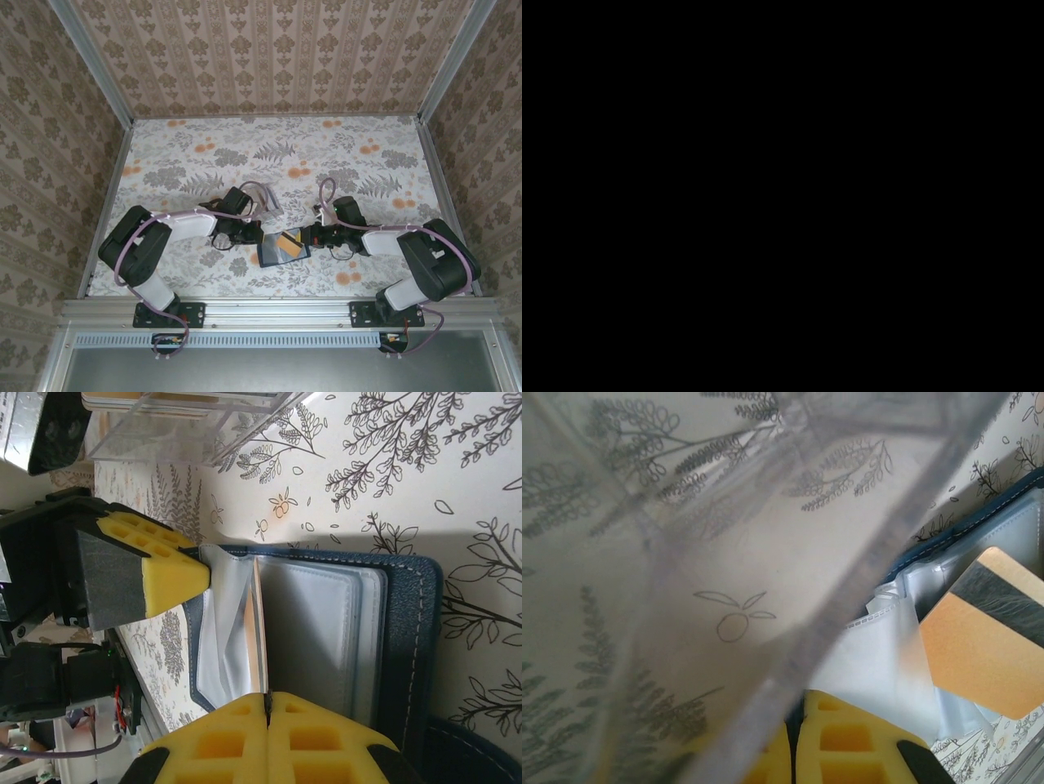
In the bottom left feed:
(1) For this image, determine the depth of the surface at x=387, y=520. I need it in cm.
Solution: I'd say 9.5 centimeters.
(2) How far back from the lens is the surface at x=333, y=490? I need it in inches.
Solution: I'd estimate 4.4 inches.
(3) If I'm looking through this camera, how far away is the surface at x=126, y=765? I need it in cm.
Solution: About 46.3 centimeters.
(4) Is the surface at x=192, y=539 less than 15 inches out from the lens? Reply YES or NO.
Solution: YES.
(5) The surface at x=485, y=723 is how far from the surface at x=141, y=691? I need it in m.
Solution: Just about 0.369 meters.
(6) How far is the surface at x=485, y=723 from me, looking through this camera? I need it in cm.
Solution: I'd say 7.6 centimeters.
